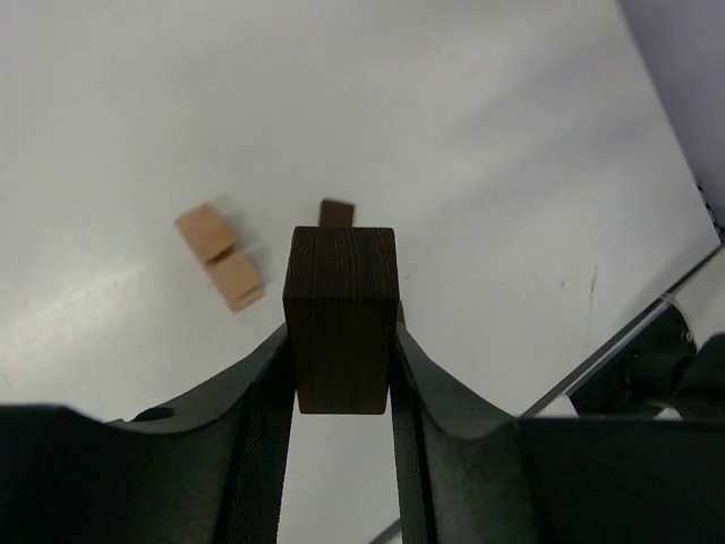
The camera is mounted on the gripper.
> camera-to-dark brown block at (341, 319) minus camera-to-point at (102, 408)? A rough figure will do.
-231 millimeters
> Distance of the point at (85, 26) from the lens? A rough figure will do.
352 millimeters
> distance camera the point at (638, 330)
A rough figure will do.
522 millimeters
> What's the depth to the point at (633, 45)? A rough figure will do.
553 millimeters
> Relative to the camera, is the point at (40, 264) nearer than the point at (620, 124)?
Yes
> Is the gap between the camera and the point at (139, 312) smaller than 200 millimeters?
No
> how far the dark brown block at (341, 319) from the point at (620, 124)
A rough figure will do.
568 millimeters
